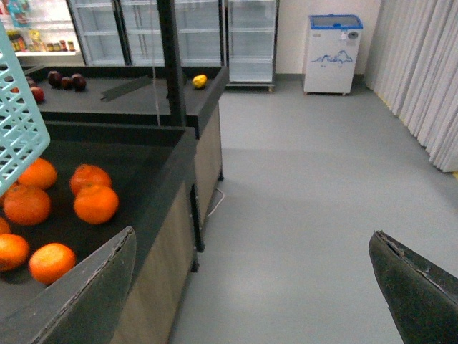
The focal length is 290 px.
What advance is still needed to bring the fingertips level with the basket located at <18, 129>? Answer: 10.8 inches
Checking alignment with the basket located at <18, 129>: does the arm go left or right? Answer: Left
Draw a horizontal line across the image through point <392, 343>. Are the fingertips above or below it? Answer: Above
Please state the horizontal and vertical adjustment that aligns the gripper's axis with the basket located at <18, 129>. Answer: Left: 11.3 inches, then down: 2.5 inches
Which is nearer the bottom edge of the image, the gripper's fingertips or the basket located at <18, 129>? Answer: The gripper's fingertips
